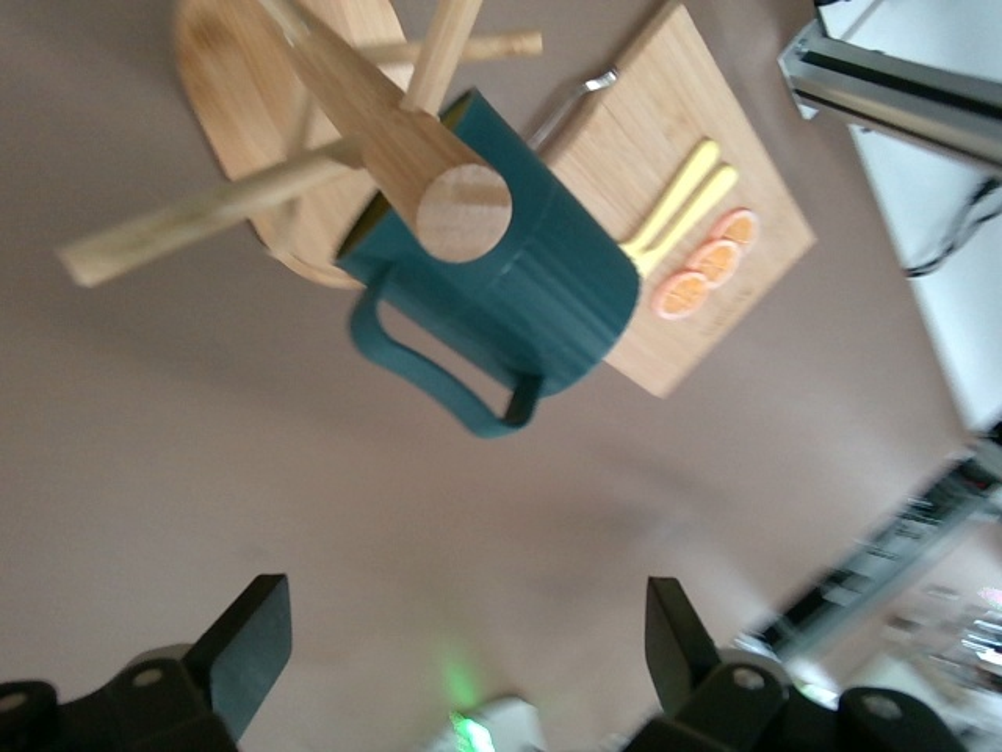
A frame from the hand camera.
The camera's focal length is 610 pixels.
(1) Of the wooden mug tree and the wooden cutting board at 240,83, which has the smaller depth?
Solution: the wooden mug tree
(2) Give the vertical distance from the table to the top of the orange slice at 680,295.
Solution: approximately 2.4 cm
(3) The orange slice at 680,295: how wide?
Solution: approximately 6.3 cm
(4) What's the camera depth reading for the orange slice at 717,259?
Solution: approximately 59.6 cm
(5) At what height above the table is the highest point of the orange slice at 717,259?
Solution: approximately 2.4 cm
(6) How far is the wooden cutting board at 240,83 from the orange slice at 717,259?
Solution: approximately 44.2 cm
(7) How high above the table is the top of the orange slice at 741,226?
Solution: approximately 2.2 cm
